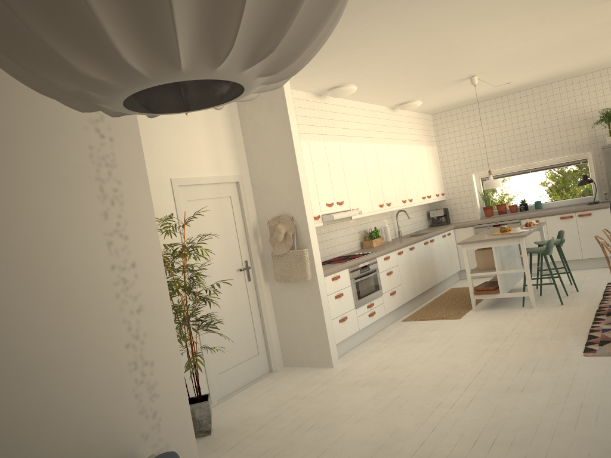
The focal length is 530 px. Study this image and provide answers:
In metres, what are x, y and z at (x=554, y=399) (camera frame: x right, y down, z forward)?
(1.67, 1.17, 3.55)

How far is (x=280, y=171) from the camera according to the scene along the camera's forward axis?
17.3 feet

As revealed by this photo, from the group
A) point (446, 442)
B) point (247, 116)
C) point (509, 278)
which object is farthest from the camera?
point (509, 278)

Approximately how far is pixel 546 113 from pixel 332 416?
21.6 ft

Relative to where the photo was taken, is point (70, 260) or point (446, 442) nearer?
point (70, 260)

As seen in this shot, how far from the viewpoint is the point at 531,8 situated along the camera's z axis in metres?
4.45

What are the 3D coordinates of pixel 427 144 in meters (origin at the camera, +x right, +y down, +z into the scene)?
(2.09, -1.39, 9.06)

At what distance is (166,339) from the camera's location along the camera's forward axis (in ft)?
7.00

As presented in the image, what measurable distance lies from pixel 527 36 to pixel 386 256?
2.90 m

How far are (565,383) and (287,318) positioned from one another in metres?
2.62

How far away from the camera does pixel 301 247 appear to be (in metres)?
5.23

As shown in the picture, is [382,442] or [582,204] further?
[582,204]

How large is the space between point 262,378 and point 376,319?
163cm

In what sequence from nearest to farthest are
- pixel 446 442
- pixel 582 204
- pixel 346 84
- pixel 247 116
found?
pixel 446 442, pixel 247 116, pixel 346 84, pixel 582 204

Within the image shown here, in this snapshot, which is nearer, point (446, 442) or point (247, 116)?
point (446, 442)

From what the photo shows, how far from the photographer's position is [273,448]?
3563 millimetres

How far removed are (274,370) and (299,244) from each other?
4.29 feet

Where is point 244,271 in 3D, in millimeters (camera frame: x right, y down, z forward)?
(-603, 464, 5269)

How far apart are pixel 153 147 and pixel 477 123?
6.28 meters

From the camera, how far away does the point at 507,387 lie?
3.90 metres

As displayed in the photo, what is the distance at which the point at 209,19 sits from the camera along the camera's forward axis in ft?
1.73

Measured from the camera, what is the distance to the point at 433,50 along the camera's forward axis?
522 cm

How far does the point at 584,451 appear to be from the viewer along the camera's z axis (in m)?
2.84
